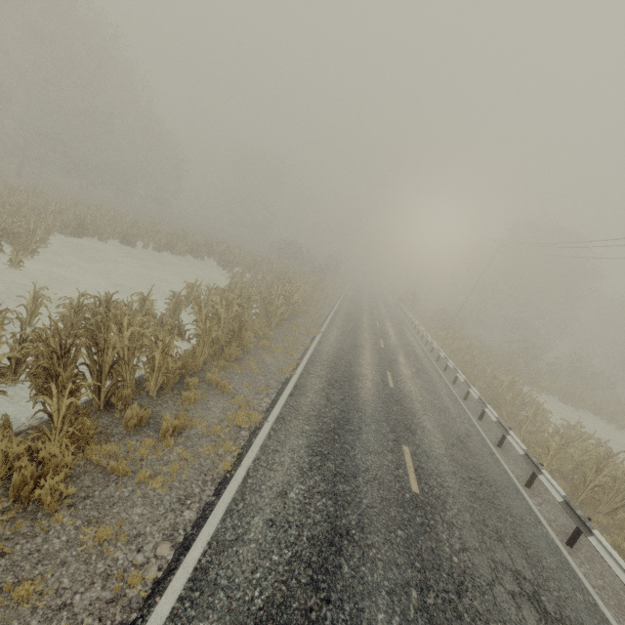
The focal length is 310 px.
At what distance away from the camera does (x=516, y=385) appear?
55.8 ft

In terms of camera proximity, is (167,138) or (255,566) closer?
(255,566)

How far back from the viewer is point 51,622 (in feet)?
10.8

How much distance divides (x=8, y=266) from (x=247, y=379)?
11.5 m

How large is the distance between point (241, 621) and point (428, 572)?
3135 mm

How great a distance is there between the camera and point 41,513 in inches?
165

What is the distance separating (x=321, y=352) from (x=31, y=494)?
34.8 ft

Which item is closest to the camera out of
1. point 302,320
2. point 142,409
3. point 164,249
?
point 142,409

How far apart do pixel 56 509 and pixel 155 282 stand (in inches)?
617

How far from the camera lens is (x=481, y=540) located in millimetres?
6262

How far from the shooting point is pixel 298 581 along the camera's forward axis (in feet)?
14.1

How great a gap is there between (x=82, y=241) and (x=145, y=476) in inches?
820

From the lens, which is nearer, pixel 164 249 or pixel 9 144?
pixel 164 249

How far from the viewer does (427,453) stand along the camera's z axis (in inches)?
342

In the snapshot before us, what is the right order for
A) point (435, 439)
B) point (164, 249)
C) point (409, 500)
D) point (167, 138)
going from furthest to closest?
1. point (167, 138)
2. point (164, 249)
3. point (435, 439)
4. point (409, 500)

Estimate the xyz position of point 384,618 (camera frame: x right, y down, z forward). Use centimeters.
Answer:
(97, 412, 421)

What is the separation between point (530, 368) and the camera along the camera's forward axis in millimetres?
27234

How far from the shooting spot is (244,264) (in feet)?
95.6

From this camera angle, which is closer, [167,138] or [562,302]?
[562,302]
